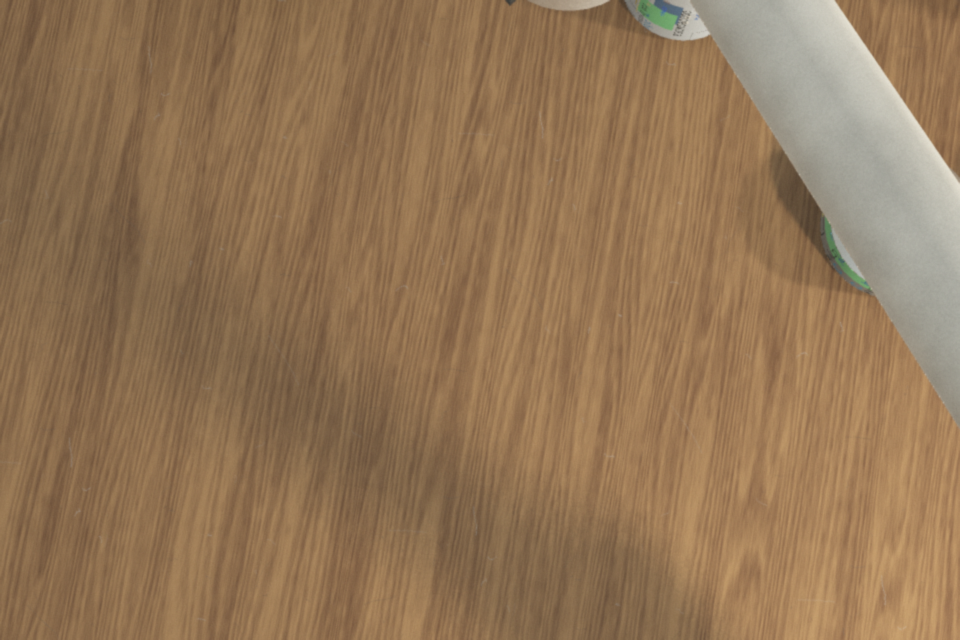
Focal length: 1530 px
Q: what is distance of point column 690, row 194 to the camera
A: 92.8 cm
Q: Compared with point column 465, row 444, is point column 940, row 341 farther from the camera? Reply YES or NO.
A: NO
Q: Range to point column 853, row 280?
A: 90.5 cm
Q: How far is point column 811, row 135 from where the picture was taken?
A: 48.3 cm
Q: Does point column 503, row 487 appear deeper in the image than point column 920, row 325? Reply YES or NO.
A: YES
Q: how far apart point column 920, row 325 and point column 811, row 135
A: 7.0 cm
